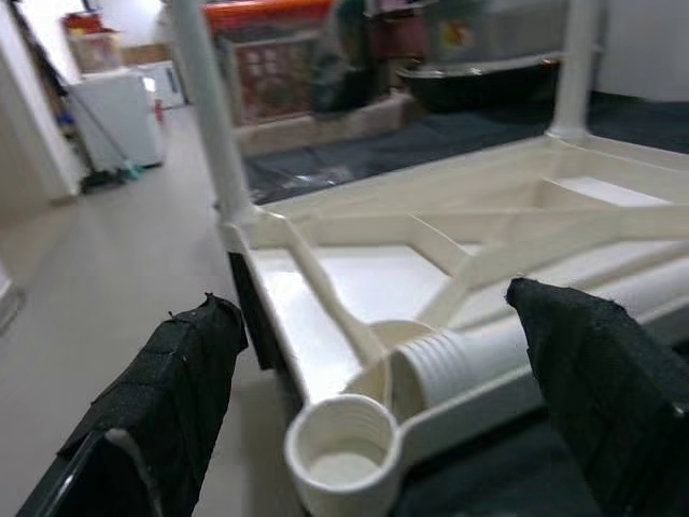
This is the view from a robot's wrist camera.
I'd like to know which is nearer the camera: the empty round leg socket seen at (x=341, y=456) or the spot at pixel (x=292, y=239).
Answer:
The empty round leg socket seen at (x=341, y=456).
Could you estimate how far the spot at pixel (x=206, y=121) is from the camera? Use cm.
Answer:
42.8cm.
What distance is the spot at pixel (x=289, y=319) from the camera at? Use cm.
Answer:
34.4cm.
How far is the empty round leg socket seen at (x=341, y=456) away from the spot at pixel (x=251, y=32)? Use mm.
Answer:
1119mm.
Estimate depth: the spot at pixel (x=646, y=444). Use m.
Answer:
0.064m.
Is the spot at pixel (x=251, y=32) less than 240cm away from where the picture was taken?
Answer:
Yes.
